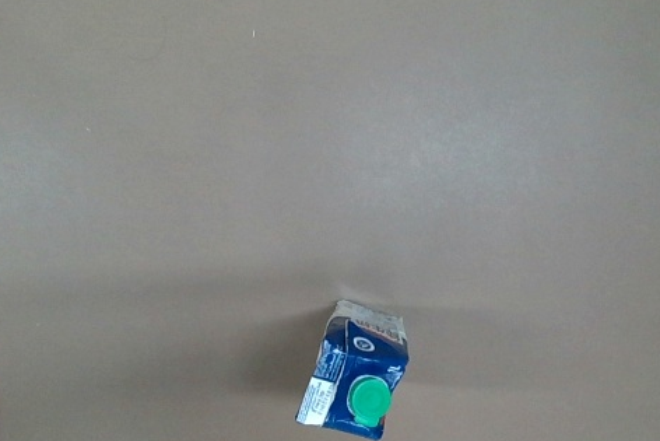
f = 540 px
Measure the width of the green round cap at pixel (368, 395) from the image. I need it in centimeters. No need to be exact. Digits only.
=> 3
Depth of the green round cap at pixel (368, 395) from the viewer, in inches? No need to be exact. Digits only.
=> 16
